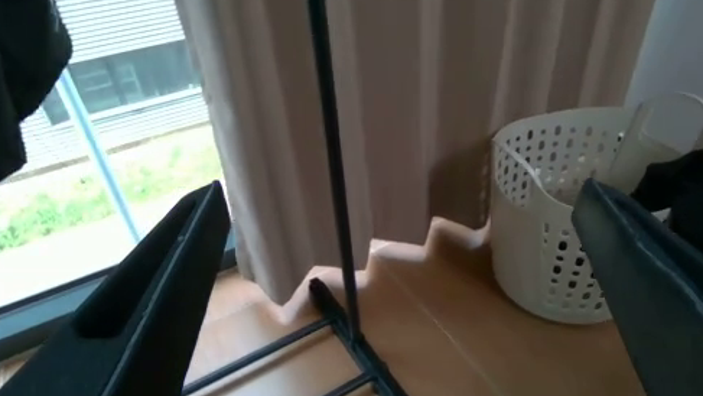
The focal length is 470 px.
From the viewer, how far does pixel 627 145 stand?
1.030 m

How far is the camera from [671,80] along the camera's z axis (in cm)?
120.8

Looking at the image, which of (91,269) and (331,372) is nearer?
(331,372)

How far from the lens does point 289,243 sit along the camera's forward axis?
39.75 inches

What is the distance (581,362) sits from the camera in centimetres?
90.3

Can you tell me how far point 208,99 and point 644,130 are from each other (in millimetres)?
909

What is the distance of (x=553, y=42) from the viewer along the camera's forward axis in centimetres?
101.5

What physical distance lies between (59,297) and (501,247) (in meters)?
0.999

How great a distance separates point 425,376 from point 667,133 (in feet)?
2.395

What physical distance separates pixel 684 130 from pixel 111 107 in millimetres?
1203

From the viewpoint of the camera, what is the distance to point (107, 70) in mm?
950

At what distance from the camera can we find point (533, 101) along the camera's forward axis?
108.9cm

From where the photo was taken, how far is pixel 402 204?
110.5 centimetres

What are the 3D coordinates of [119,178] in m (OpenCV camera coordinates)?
(-0.516, -0.043, 1.070)

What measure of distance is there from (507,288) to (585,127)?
0.406 m

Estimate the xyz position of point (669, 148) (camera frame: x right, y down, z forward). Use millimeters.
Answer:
(655, -103, 952)

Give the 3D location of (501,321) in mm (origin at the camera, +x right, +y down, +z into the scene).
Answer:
(323, 266, 1000)

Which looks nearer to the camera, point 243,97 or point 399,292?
point 243,97

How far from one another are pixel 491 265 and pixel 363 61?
22.74 inches

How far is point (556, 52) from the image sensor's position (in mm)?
1118
